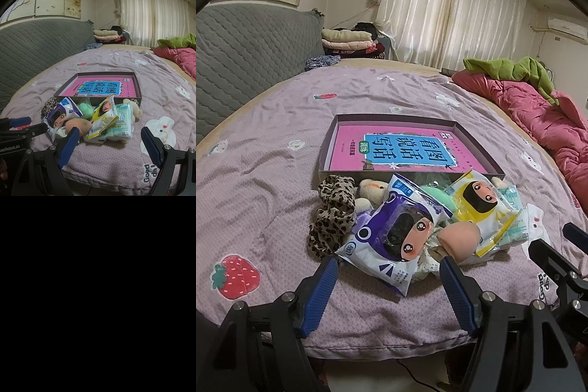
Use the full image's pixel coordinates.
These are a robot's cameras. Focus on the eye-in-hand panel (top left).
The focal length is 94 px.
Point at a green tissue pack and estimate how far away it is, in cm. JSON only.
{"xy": [123, 122], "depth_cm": 18.1}
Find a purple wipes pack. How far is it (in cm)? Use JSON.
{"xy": [59, 115], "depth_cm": 19.4}
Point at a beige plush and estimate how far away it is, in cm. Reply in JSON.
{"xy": [135, 109], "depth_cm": 22.9}
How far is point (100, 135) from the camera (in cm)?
18.2
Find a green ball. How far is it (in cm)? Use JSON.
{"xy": [85, 108], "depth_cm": 23.2}
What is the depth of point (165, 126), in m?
0.213
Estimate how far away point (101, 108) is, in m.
0.224
